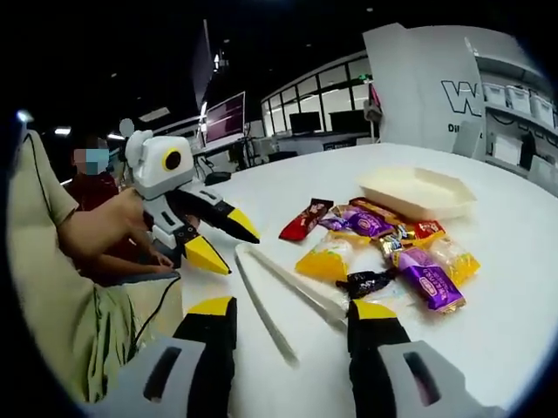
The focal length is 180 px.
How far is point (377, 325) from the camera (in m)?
0.066
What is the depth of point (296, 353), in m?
0.098
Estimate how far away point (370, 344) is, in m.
0.058
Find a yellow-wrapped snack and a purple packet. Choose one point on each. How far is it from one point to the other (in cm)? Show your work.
Yellow-wrapped snack: at (326, 263), depth ≈ 15.3 cm
Purple packet: at (334, 222), depth ≈ 22.6 cm
Difference across the image ≈ 4.2 cm
Depth difference = 22.6 - 15.3 = 7.3 cm
Straight-line distance = √(difference across the image² + depth difference²) = √(4.2² + 7.3²) = 8.4 cm
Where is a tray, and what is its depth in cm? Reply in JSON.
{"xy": [421, 193], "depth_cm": 27.0}
